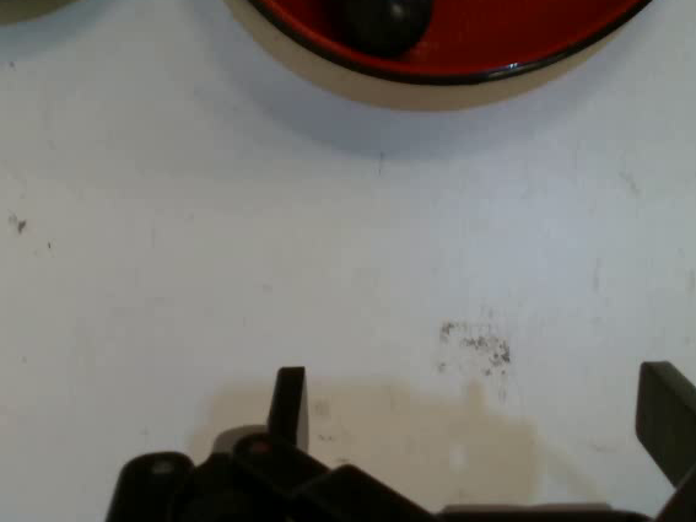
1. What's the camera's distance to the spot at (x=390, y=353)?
36.2 cm
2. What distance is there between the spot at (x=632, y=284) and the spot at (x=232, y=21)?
23.7 cm
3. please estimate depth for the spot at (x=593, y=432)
35.2 cm
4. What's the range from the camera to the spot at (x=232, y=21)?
38.2 cm
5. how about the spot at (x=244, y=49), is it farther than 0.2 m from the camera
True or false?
true
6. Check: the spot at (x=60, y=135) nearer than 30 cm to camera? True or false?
false
